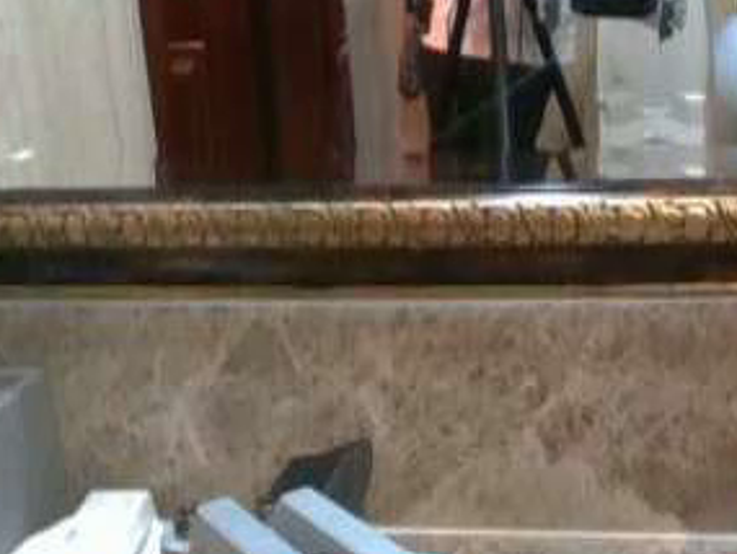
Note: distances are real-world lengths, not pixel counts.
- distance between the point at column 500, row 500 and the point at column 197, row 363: 19.7cm
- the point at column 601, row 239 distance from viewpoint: 45.6cm
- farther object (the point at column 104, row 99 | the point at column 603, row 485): The point at column 104, row 99
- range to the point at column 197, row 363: 55.2cm
